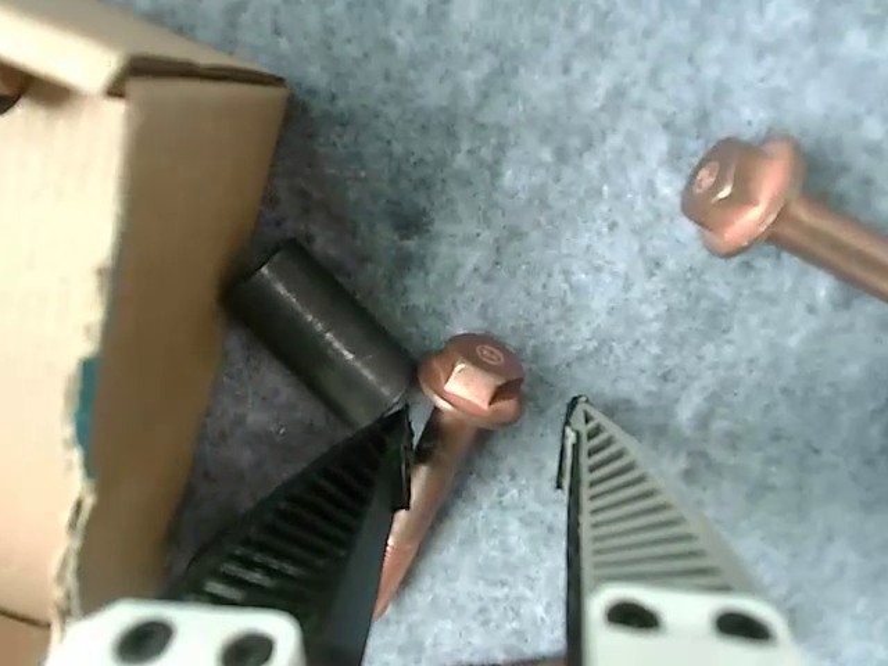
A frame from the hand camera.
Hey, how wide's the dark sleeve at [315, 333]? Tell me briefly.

I'd estimate 0.017 meters.

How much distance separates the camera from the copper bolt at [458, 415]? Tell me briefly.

It's about 0.115 meters away.

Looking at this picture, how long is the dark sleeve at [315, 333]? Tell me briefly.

Around 0.034 meters long.

